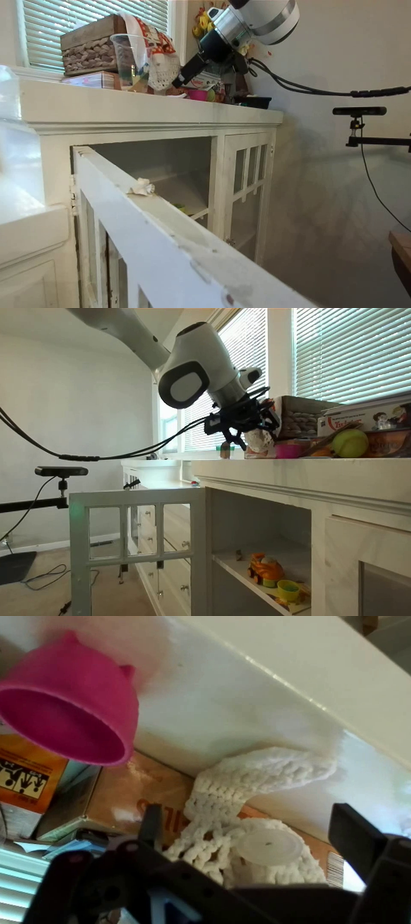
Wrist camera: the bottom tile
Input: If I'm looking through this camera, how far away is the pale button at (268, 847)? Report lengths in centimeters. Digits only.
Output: 17.5
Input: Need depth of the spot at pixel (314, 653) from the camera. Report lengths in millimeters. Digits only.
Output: 140
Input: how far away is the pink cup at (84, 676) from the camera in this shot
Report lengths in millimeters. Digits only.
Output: 114
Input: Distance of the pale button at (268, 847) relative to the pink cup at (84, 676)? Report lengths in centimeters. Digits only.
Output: 12.6
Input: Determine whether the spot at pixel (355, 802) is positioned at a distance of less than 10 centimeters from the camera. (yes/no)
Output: no
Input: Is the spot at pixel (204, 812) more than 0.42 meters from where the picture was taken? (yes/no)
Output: no
